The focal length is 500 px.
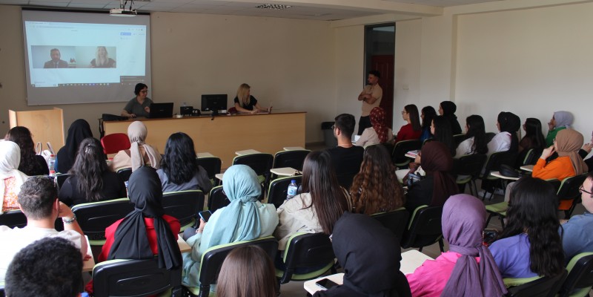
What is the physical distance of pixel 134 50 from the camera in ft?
30.4

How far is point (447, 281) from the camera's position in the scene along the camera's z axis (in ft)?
7.87

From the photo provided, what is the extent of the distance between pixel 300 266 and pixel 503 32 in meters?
6.76

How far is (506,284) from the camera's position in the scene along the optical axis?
257 centimetres

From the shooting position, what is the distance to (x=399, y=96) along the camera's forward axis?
10.3 m

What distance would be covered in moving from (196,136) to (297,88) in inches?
145

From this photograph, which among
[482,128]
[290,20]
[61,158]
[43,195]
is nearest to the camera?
[43,195]

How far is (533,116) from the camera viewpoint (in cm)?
802

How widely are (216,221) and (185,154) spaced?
1.41 m

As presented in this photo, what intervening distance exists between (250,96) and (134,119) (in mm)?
2453

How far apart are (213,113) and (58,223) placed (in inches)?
195

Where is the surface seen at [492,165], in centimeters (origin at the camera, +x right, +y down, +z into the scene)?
(240, 20, 612)

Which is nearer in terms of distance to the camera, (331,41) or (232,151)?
(232,151)

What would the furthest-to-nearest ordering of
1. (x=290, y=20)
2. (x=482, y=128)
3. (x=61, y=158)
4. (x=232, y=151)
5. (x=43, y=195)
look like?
(x=290, y=20) → (x=232, y=151) → (x=482, y=128) → (x=61, y=158) → (x=43, y=195)

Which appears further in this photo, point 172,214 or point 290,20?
point 290,20

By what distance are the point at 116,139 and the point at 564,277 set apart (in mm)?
5402

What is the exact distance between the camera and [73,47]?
8.70m

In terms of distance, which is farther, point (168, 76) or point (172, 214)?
point (168, 76)

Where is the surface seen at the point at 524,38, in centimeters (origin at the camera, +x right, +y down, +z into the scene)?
(365, -176, 802)

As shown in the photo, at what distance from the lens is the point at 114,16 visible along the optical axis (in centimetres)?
890

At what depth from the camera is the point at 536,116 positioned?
314 inches

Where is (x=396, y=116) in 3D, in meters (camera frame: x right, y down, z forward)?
(2.10, -0.66, 10.46)

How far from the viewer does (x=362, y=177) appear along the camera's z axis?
3.73 m
